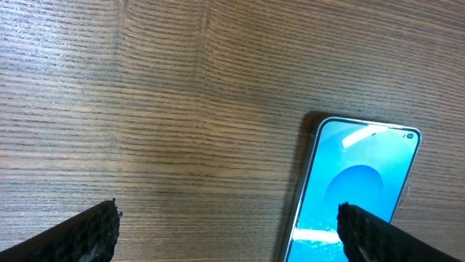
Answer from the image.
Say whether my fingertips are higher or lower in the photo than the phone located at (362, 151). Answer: lower
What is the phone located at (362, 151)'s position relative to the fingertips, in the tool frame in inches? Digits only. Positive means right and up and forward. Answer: [3.0, 0.0, 1.9]
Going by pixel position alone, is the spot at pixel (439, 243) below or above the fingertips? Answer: below
